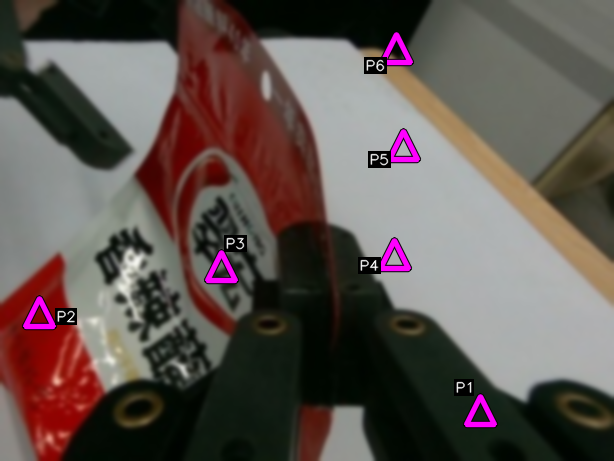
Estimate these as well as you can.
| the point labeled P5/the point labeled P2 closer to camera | point labeled P2 |
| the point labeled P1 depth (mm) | 53 |
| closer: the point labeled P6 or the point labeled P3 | point labeled P3 |
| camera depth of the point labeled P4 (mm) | 337 |
